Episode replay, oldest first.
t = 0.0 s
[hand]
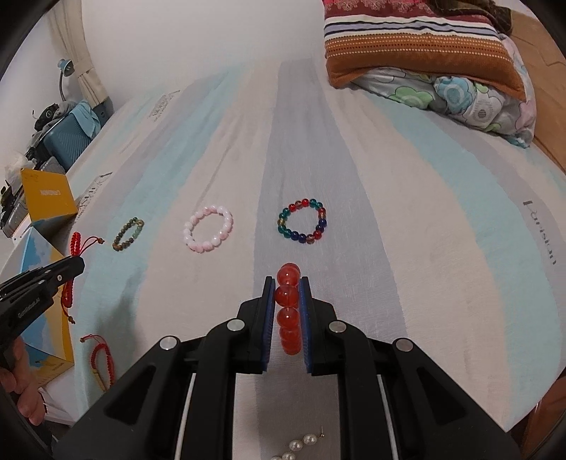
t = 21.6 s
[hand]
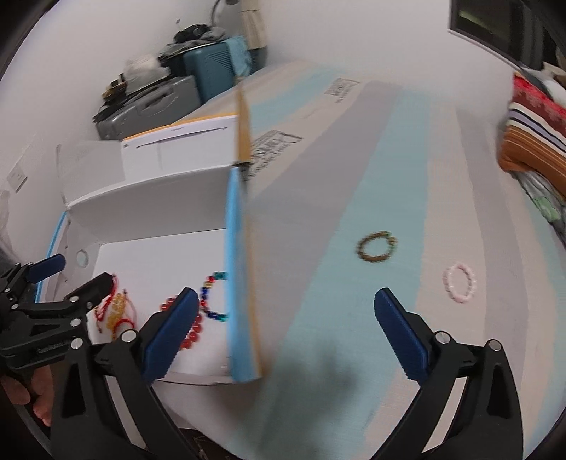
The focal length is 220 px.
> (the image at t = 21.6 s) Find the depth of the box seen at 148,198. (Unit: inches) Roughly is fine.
11
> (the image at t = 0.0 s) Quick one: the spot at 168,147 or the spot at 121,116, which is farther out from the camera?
spot at 121,116
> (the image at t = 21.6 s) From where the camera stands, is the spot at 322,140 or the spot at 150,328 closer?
spot at 150,328
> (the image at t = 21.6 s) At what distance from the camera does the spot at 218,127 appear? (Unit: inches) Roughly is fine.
17
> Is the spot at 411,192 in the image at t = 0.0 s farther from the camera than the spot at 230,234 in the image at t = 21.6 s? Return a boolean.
True
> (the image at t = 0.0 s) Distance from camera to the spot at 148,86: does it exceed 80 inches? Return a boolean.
False
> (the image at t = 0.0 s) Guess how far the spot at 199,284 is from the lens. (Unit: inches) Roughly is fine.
9
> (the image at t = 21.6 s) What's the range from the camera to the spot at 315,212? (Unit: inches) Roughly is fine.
14
